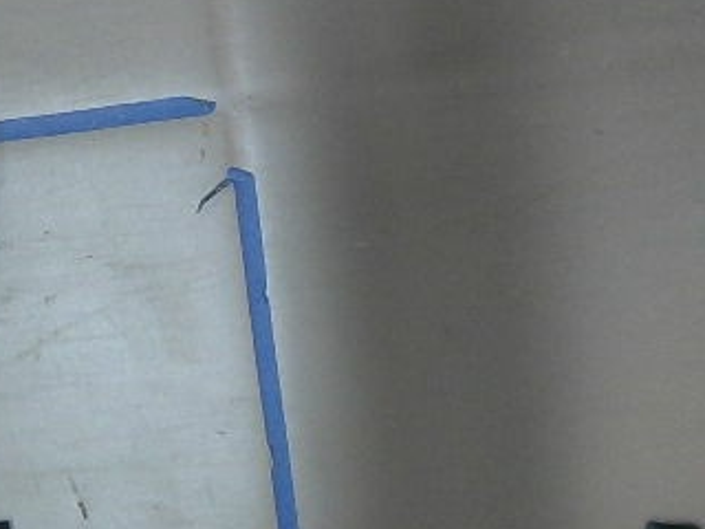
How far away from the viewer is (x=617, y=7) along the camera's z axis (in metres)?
0.46

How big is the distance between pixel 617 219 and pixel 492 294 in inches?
2.57

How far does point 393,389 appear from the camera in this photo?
501 millimetres

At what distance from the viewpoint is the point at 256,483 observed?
51.1 centimetres

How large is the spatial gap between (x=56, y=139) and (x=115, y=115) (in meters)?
0.03

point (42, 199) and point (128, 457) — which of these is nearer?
point (42, 199)

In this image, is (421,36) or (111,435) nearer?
(421,36)

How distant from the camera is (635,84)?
1.528 ft

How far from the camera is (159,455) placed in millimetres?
504

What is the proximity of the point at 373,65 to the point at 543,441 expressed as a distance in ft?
0.65

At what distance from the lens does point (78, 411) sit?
495 mm

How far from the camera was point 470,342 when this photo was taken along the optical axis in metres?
0.50

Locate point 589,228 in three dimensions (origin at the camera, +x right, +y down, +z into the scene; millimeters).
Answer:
(107, -17, 483)

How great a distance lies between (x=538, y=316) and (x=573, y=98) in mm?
102

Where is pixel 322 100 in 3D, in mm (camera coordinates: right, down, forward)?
(-13, -74, 460)

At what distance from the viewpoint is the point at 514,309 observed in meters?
0.49

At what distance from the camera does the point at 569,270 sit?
48.8 centimetres

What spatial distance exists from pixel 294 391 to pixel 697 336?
0.620 ft

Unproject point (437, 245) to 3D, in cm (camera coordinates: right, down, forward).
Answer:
(3.8, -0.9, 48.2)

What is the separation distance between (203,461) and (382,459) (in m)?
0.09

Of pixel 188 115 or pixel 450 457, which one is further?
pixel 450 457
